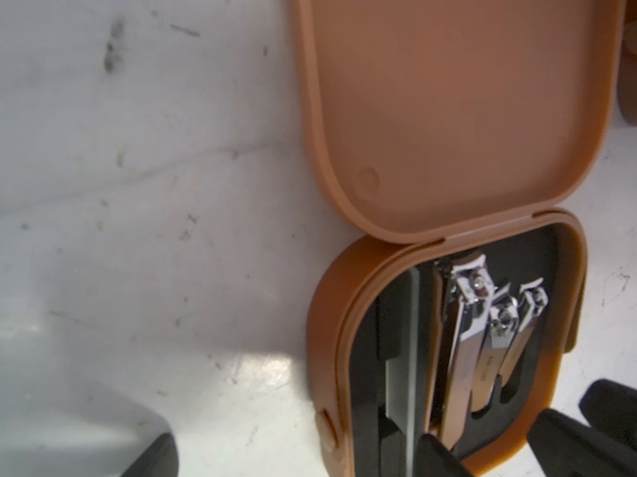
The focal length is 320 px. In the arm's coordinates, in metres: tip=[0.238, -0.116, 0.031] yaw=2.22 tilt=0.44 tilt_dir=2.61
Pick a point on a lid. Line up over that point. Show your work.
Lid: at (457, 90)
Where the gripper would land: (281, 413)
Offset right in the picture ≈ 0.049 m
Offset up in the picture ≈ 0.095 m
Picture right, in the arm's axes = (cos(yaw), sin(yaw)) = (cos(2.22), sin(2.22)) = (-0.605, 0.797)
Picture up, in the arm's axes = (-sin(yaw), cos(yaw)) = (-0.797, -0.605)
Move = offset right · picture right + offset up · picture up = 0.049 · (-0.605, 0.797) + 0.095 · (-0.797, -0.605) = (-0.105, -0.018) m
Goal = tip + move = (0.238, -0.116) + (-0.105, -0.018) = (0.133, -0.134) m
Length of the move = √((-0.105)² + (-0.018)²) = 0.107 m
Already lined up (within 0.02 m)? 0.107 ≥ 0.02, so no
